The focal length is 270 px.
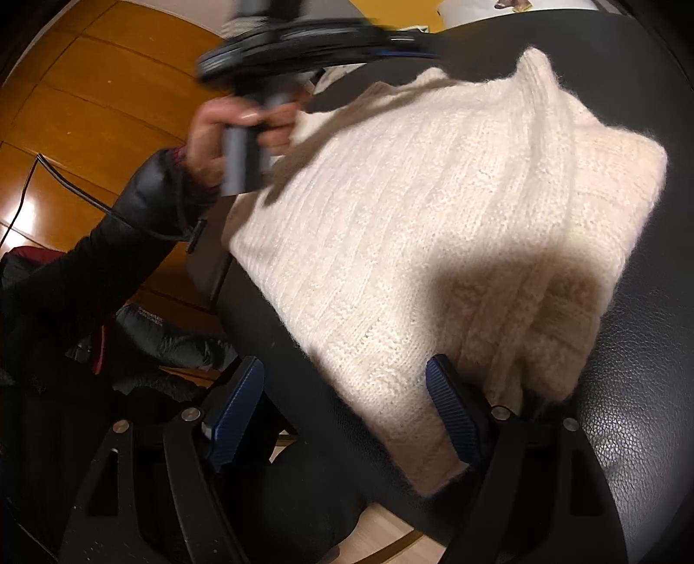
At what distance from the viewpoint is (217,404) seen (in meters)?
0.080

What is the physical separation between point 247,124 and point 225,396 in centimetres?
19.8

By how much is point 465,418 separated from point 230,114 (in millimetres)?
252

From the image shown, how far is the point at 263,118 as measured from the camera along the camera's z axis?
175 millimetres

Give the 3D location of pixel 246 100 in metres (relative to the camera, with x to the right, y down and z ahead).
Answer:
(-0.078, -0.154, 0.168)

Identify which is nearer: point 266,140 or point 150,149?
point 266,140

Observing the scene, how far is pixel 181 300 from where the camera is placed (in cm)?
111.5

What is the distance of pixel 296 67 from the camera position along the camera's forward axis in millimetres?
152

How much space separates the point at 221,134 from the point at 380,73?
29.1cm

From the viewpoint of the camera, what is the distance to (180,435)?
0.062 metres

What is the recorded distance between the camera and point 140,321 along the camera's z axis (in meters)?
0.681

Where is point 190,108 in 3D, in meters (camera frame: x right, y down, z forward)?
(-0.794, -0.942, 0.994)

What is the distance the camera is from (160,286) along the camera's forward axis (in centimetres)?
104.1

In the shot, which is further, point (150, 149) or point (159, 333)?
point (150, 149)

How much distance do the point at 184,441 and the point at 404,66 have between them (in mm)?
453

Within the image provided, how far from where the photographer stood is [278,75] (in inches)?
6.16

